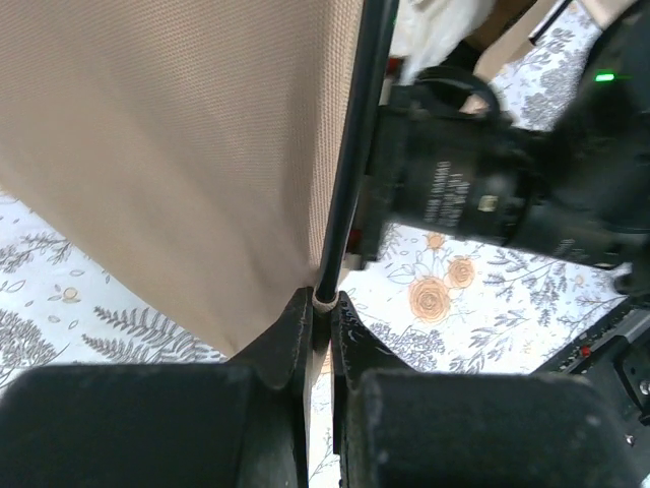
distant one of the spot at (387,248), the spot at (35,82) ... the spot at (387,248)
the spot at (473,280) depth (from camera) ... 36.1 cm
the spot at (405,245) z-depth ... 34.6 cm
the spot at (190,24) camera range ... 10.3 cm
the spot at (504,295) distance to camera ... 36.8 cm
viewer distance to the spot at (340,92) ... 9.2 cm
